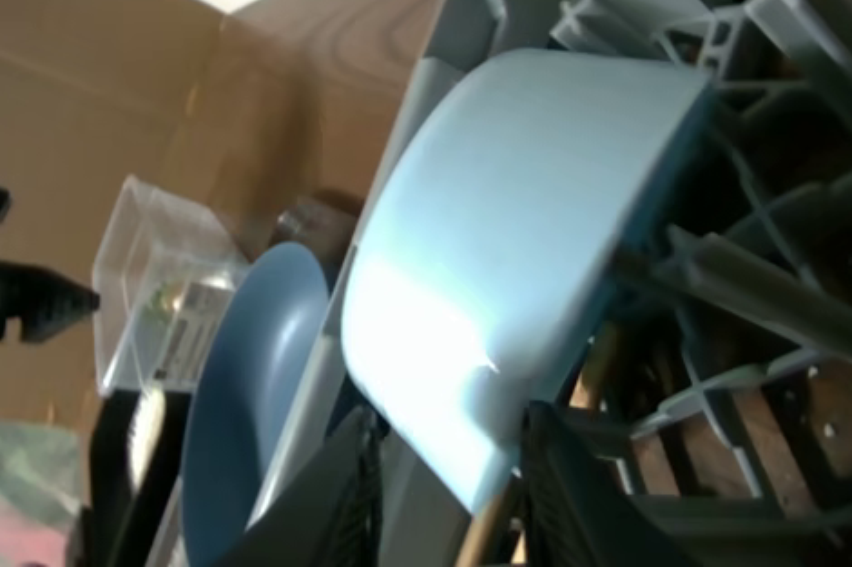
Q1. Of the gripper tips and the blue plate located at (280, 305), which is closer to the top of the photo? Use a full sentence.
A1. The blue plate located at (280, 305) is closer to the top edge than the gripper tips.

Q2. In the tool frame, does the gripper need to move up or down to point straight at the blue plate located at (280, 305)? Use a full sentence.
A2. To aim directly at the blue plate located at (280, 305), the end effector must shift, in its own frame, down.

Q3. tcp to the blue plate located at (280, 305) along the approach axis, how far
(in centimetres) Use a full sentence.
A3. Only counting the approach direction, the blue plate located at (280, 305) is forward of the fingertip plane by 28.3 centimetres.

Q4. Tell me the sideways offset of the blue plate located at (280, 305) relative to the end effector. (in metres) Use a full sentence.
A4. To be in line with the blue plate located at (280, 305), the fingertips should slide 0.112 metres left.

